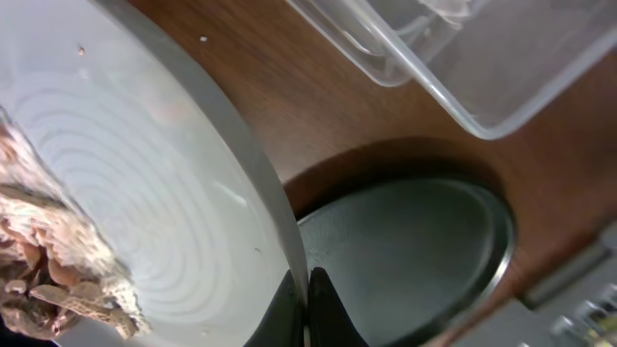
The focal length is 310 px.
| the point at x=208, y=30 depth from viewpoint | 18.9 cm. |
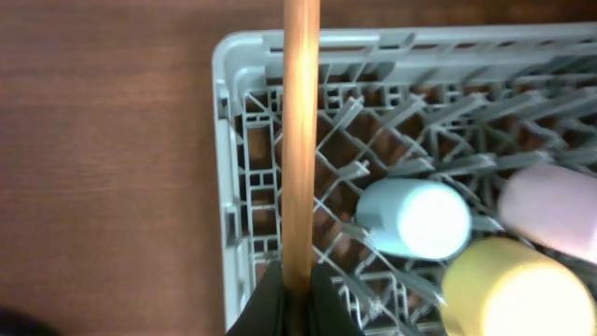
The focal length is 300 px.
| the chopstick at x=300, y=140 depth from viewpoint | 7.0 cm. |
